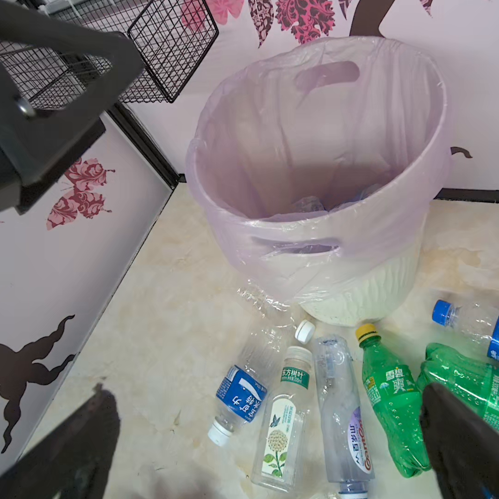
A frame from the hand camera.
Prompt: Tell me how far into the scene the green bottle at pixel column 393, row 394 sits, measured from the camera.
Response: 36.9 centimeters

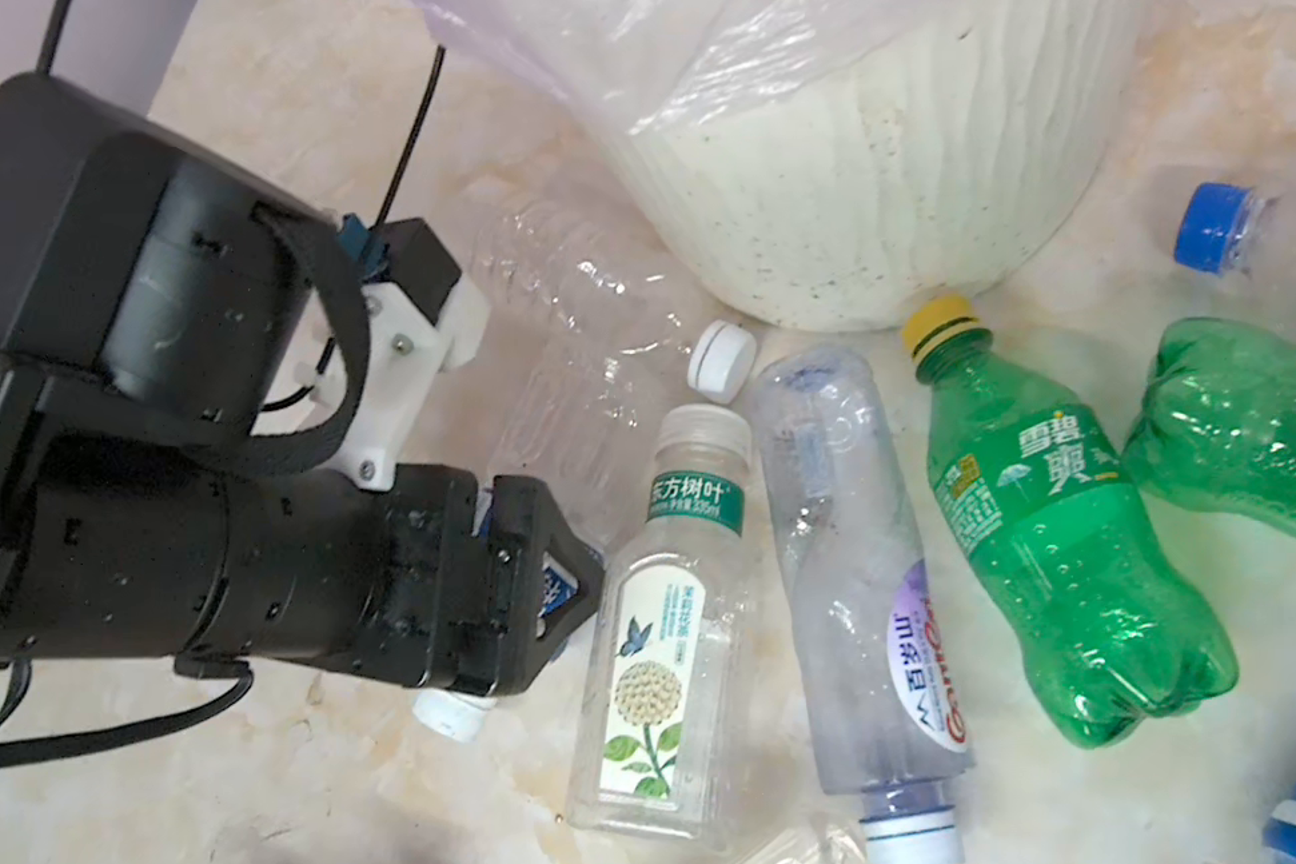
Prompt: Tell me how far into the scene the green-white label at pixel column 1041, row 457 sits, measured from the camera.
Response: 30.4 centimeters

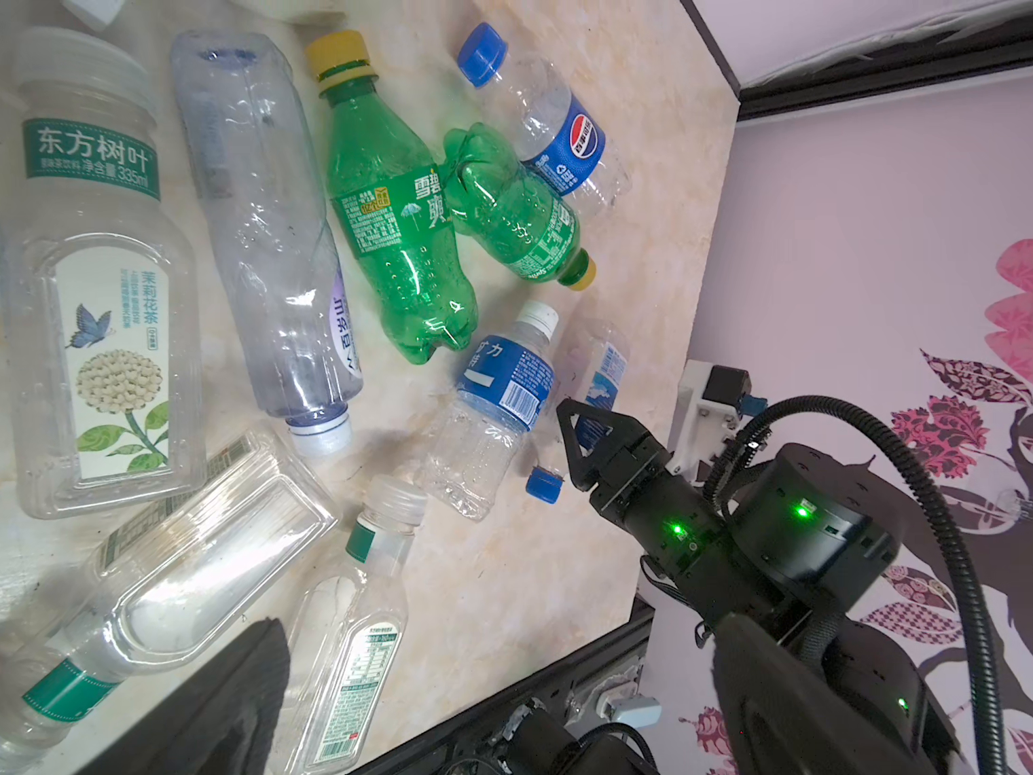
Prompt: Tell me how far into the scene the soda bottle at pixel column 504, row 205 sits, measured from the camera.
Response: 29.2 centimeters

